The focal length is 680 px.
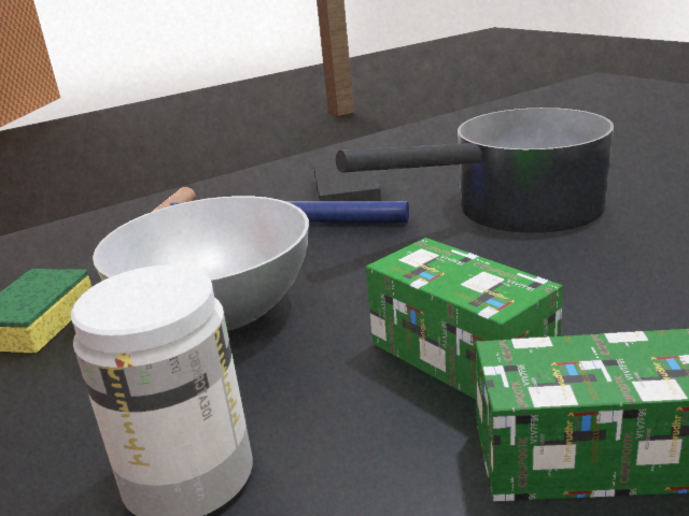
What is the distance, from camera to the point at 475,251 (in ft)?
2.36

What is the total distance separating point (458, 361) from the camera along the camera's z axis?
0.50 m

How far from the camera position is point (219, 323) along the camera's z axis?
15.52 inches

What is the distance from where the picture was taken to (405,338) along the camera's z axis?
0.54 metres

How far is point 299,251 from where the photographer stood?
59.3cm

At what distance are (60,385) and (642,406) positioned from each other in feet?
1.45

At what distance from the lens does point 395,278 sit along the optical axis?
52.0 centimetres

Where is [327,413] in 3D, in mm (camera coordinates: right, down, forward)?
(-12, 114, 500)

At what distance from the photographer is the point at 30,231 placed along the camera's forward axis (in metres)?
0.90

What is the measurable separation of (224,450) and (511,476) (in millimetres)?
171

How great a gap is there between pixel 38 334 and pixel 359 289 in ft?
0.98

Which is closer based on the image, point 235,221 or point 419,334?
point 419,334

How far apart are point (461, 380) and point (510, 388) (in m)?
0.11

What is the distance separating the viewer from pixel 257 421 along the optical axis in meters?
0.50

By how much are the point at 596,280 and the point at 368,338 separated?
0.743ft

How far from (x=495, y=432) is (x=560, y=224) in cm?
40.5

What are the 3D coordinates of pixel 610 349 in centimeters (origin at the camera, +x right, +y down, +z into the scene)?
(16.4, 5.7, 42.0)

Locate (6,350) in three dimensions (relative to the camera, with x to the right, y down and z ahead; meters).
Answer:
(-0.307, 0.085, 0.620)

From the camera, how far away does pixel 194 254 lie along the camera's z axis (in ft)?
2.31
